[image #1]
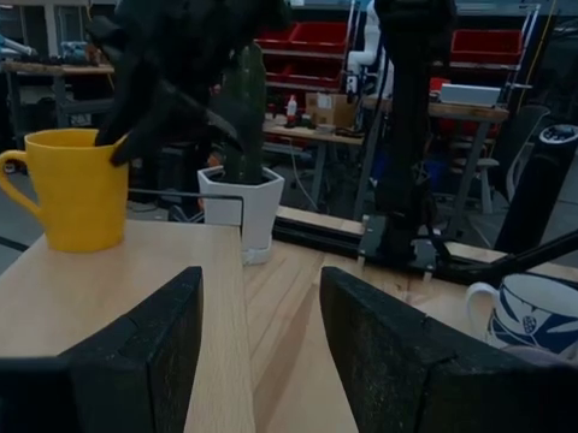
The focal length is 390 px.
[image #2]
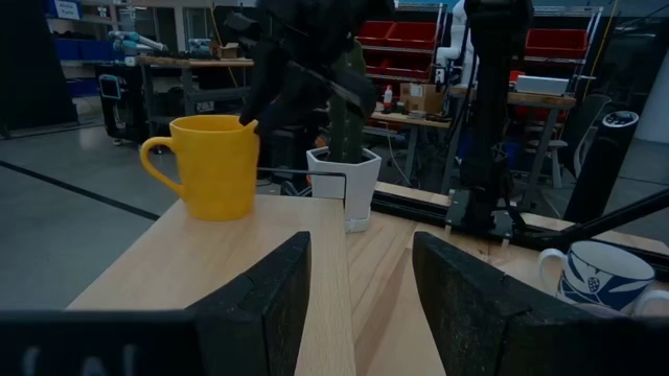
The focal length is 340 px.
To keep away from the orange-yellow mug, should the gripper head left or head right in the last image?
right
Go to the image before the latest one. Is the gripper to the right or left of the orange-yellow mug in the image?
right
